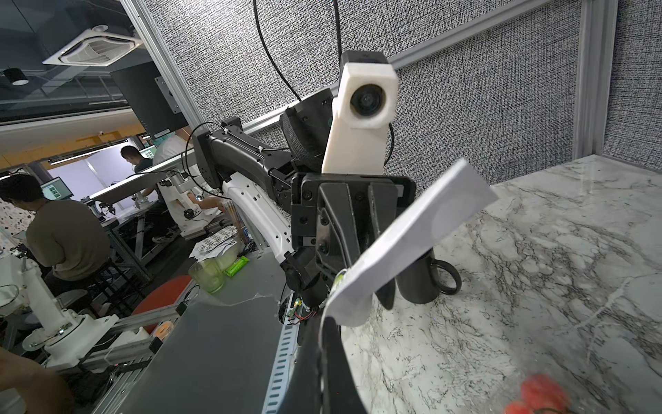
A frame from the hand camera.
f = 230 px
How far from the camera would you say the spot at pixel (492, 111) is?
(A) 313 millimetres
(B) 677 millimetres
(B)
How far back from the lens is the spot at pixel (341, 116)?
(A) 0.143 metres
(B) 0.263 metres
(A)
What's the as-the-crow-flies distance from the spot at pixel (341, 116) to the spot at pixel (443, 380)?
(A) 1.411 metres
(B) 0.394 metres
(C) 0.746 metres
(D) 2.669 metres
(B)
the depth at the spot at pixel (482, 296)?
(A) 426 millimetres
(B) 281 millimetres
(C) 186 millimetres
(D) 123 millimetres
(A)
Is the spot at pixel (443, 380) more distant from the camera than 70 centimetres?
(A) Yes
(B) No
(B)
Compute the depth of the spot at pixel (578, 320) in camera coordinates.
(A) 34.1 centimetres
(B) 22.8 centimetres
(A)
